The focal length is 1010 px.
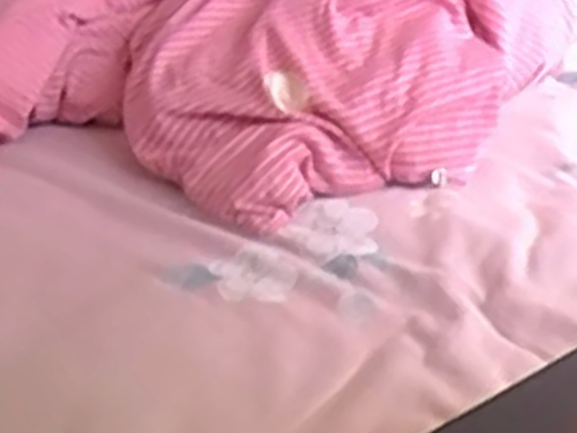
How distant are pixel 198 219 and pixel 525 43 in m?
0.427

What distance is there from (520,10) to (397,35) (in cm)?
18.8

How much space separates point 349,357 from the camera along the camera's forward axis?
768 millimetres

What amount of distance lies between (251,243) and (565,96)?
49.9 centimetres

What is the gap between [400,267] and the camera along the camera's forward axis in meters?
0.861

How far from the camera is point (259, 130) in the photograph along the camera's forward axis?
93.2 centimetres

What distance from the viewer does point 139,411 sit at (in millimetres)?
703

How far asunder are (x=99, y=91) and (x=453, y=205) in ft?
1.279

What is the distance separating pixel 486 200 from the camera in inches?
38.40

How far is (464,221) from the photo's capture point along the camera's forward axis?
0.923 m

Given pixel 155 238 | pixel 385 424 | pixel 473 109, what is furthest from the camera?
pixel 473 109

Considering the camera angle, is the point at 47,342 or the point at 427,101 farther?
the point at 427,101

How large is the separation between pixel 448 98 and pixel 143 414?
0.436 metres

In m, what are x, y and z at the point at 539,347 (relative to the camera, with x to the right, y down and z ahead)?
(0.190, 0.099, 0.780)

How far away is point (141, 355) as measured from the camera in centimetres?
75.3

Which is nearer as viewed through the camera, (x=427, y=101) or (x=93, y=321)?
(x=93, y=321)

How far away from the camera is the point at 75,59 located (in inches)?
41.36

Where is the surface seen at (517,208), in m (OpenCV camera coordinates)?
(0.218, -0.008, 0.974)

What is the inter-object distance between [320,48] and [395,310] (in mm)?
294

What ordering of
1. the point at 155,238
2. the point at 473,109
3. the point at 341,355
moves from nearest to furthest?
the point at 341,355 → the point at 155,238 → the point at 473,109

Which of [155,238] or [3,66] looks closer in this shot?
[155,238]

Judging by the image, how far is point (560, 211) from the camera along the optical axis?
97.3 cm

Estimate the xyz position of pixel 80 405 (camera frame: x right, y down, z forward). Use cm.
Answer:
(-14.3, 12.9, 70.6)
